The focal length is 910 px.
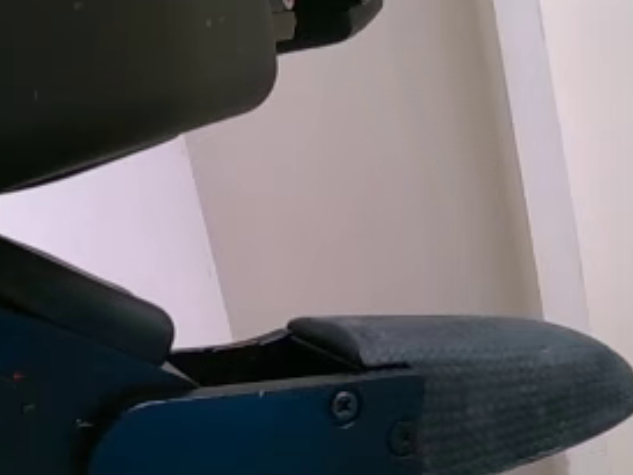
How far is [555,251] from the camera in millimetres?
583

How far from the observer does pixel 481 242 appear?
0.607 metres

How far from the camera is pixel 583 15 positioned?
1.967 feet

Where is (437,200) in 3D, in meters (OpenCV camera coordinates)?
(0.076, -0.023, 0.605)

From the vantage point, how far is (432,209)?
1.992ft

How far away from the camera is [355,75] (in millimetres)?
595

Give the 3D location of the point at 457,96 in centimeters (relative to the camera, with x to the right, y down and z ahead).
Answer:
(8.6, -8.7, 59.1)

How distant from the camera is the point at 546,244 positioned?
0.581m

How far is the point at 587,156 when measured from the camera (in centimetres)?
61.5

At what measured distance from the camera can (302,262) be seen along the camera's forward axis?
0.624 metres

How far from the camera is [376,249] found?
0.616 meters

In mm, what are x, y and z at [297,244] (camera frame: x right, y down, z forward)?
(-14, 5, 622)

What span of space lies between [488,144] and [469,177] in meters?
0.023
